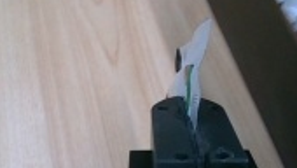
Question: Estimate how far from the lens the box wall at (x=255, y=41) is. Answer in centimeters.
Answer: Roughly 17.7 cm from the viewpoint.

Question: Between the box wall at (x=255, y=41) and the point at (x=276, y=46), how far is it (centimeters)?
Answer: 2.1 cm

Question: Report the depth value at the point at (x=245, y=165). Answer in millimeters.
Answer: Its depth is about 77 mm.

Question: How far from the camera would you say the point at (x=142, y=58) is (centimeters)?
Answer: Close to 21.5 cm.

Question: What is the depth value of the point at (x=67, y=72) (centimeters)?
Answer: Around 21.1 cm.

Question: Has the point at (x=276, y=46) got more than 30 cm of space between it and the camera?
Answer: No.

